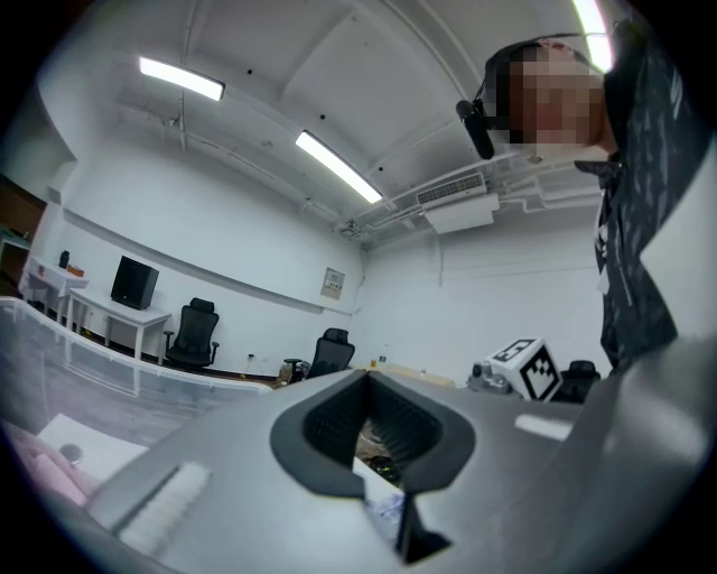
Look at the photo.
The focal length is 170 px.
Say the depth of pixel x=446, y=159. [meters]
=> 1.80 meters
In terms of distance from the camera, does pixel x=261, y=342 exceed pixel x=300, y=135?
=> Yes
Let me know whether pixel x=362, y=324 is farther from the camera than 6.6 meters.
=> No
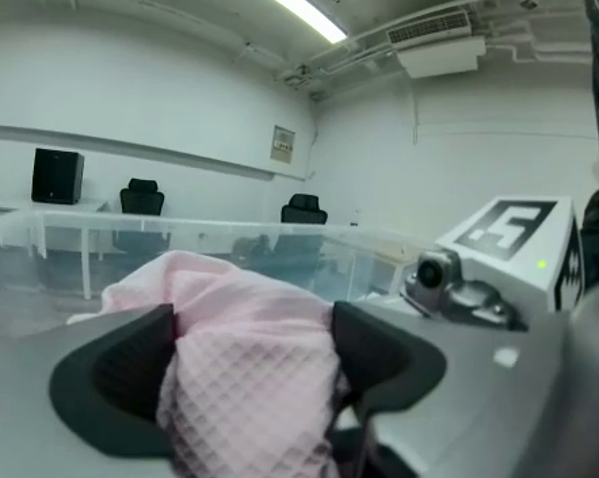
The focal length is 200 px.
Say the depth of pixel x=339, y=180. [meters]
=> 3.17 meters
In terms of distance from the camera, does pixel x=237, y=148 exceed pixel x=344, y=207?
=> No
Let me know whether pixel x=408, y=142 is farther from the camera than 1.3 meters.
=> Yes
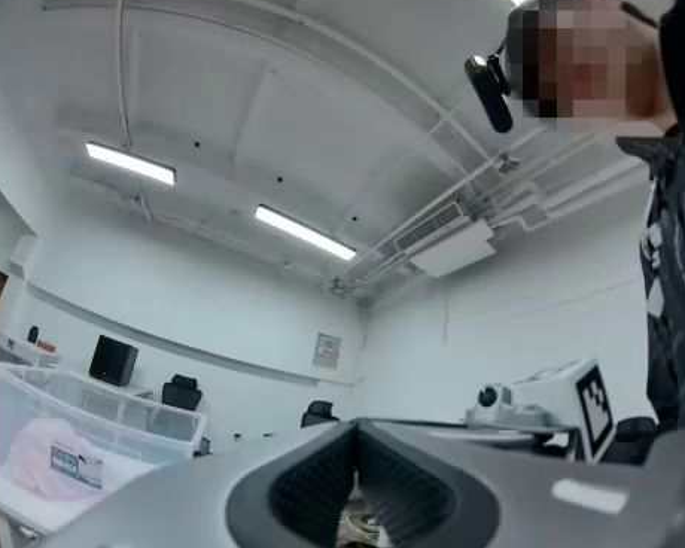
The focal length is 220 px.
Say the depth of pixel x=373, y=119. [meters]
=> 1.92 meters
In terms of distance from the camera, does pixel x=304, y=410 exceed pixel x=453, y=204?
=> Yes
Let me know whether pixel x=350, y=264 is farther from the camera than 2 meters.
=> Yes
